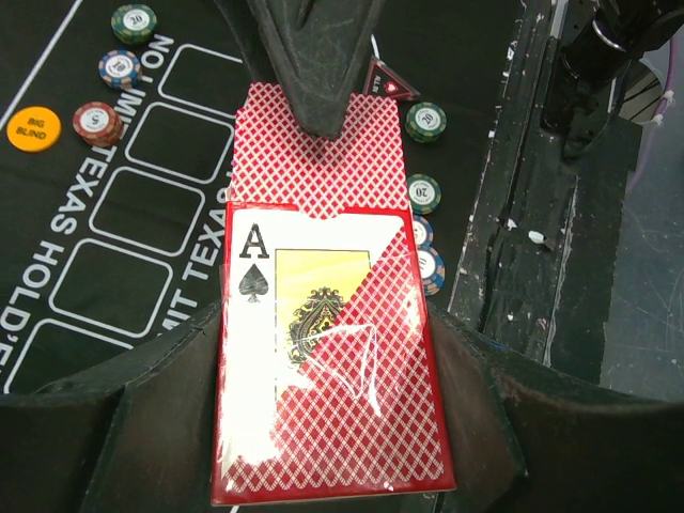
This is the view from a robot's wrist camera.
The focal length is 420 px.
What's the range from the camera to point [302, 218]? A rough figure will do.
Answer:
Approximately 0.14 meters.
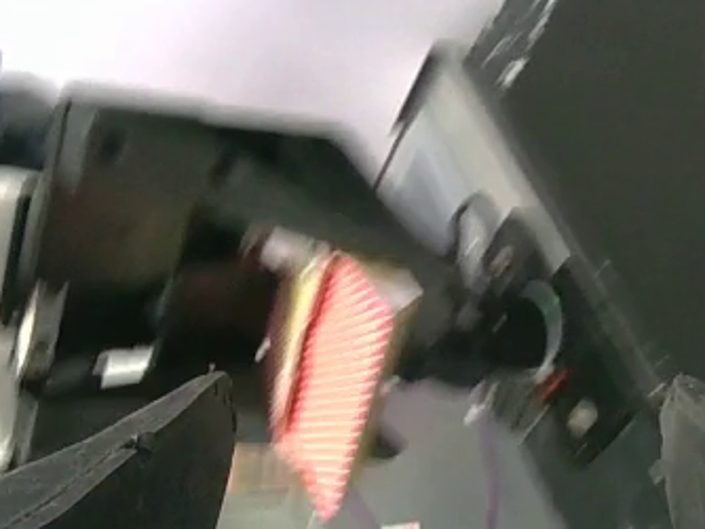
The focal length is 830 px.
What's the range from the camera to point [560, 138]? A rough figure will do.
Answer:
Approximately 0.60 meters.
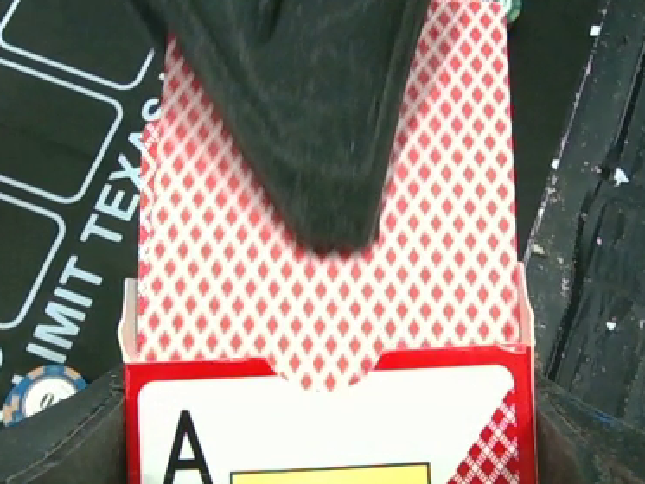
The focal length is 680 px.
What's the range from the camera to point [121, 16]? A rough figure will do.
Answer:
Approximately 0.43 meters.
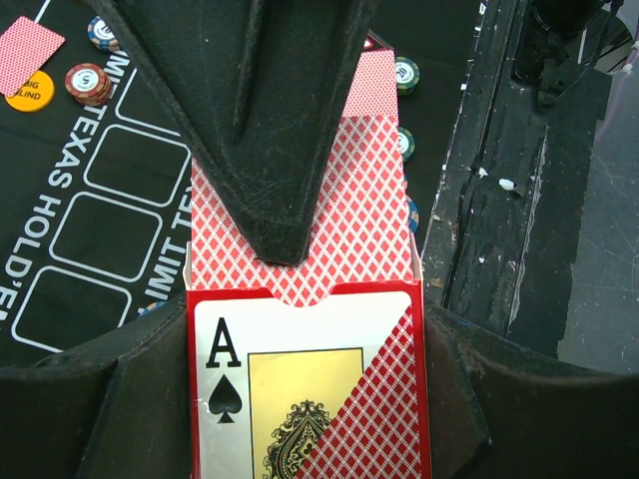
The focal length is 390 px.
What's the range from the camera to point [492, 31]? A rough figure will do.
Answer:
Approximately 0.47 meters.
